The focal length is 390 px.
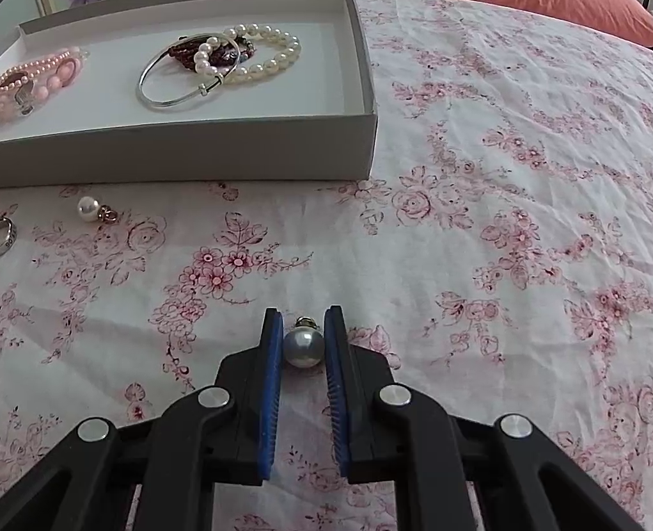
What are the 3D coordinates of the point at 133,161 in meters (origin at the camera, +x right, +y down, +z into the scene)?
(-0.083, -0.044, 0.152)

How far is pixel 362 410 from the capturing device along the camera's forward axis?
0.081 m

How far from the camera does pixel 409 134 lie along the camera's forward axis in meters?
0.190

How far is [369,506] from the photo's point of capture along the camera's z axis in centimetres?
10.0

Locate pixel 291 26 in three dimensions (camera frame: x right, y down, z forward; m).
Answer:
(-0.024, -0.178, 0.257)

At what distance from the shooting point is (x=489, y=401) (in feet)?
0.385

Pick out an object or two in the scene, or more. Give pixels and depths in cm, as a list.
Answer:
- grey pearl earring [303, 349]: 11.9 cm

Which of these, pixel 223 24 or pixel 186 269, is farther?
pixel 223 24

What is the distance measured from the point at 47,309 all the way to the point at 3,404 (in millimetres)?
45

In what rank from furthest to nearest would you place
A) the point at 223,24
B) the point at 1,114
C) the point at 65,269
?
the point at 223,24, the point at 1,114, the point at 65,269

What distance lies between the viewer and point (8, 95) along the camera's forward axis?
0.191 meters

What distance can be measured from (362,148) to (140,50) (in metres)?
0.214

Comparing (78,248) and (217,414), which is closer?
(217,414)

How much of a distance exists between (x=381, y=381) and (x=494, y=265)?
8.2 centimetres

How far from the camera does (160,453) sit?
6.2 centimetres

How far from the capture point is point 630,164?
186 millimetres

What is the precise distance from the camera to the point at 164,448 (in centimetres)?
6.4

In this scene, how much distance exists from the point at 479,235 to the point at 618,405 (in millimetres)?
92
